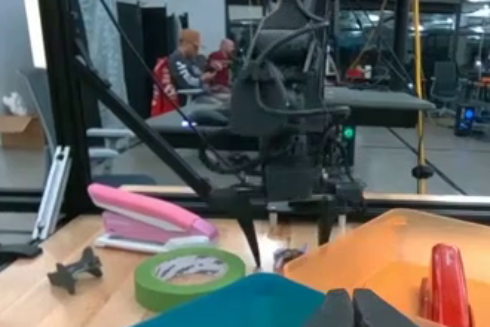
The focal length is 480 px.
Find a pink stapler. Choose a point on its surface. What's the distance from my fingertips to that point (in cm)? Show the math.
Where the fingertips would meet: pixel (354, 310), depth ~ 10.9 cm
Pink stapler: pixel (152, 226), depth ~ 60.7 cm
Ahead = object depth - fingertip depth = 60.7 - 10.9 = 49.8 cm
Right of the fingertips ~ -20.7 cm
Down from the fingertips ~ -2.0 cm
Total distance = sqrt(ahead**2 + right**2 + down**2) = sqrt(49.8**2 + (-20.7)**2 + (-2.0)**2) = 54.0 cm
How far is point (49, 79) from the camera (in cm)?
68.3
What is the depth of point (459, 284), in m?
0.444
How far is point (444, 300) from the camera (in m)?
0.435
